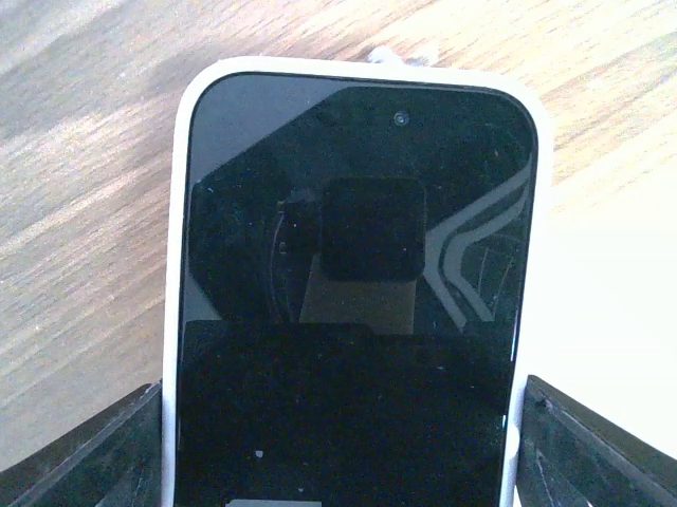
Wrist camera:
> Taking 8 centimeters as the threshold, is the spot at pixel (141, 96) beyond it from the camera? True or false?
True
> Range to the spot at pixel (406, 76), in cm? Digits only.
8.2
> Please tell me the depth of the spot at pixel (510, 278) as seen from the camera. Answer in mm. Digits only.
85
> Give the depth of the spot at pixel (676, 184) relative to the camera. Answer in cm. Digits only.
10.6
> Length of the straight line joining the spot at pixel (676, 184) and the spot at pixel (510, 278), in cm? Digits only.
6.1
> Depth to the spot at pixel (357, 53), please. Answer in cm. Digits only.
10.2
